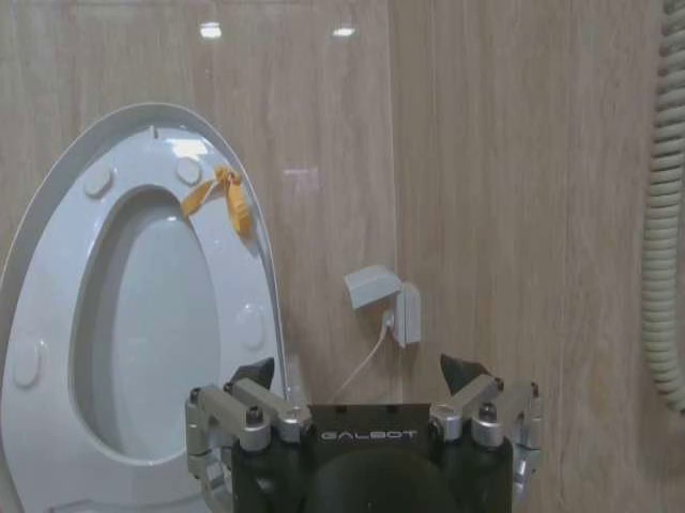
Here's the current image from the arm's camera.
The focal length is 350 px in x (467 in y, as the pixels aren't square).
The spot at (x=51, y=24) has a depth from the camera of 734 mm.
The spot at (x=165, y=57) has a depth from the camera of 767 mm.
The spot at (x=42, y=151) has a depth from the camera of 746 mm.
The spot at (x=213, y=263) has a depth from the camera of 516 mm.
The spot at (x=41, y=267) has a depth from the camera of 501 mm.
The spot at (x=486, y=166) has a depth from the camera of 474 mm.
